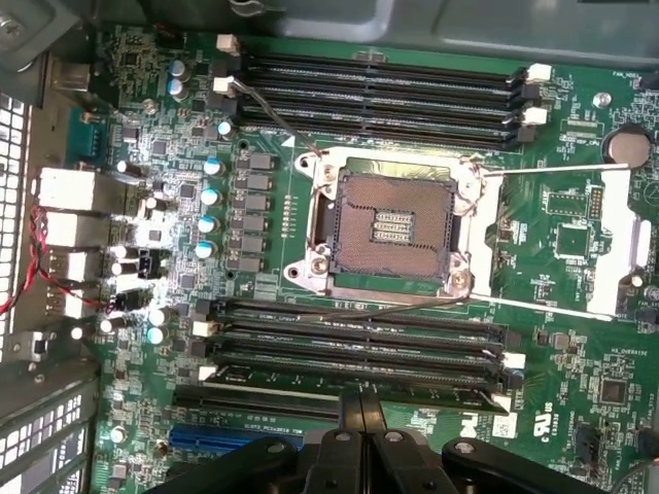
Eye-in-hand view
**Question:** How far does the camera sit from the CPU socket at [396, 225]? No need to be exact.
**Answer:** Looks like 0.21 m.

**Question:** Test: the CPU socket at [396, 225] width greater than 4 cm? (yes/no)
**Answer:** Yes.

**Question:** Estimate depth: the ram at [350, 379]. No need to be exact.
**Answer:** Around 0.20 m.

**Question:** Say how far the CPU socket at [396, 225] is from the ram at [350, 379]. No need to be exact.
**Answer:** They're about 0.08 m apart.

